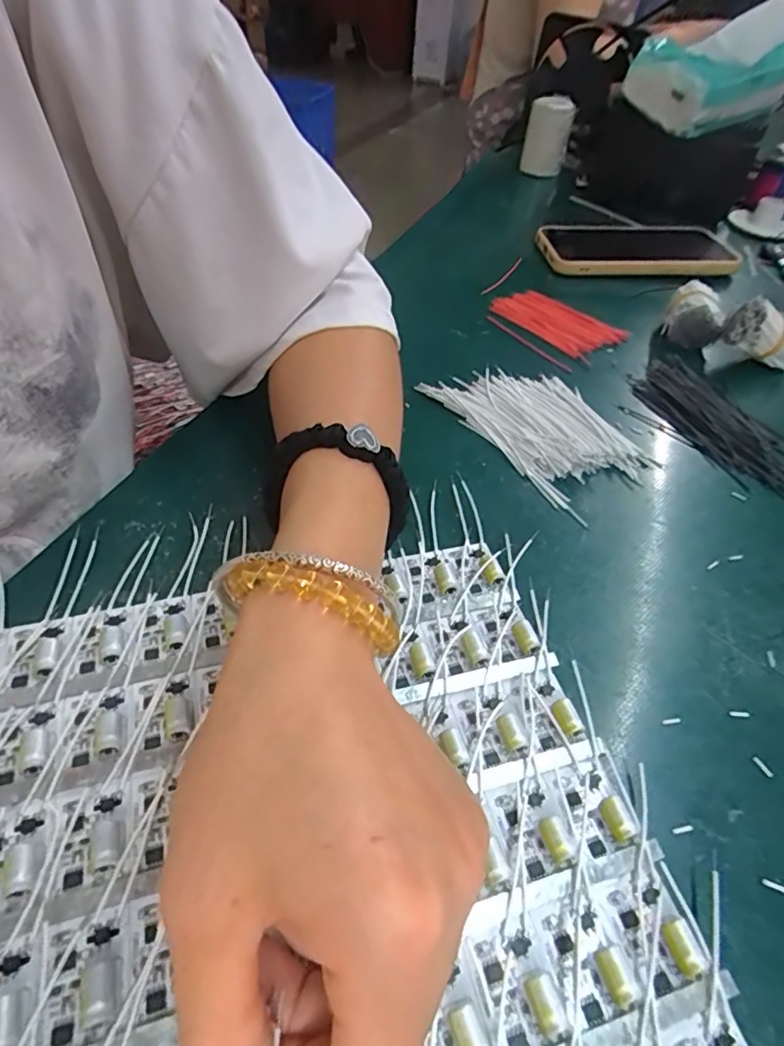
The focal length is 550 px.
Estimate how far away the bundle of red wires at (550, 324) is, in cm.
41.7
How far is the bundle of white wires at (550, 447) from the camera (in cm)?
32.8
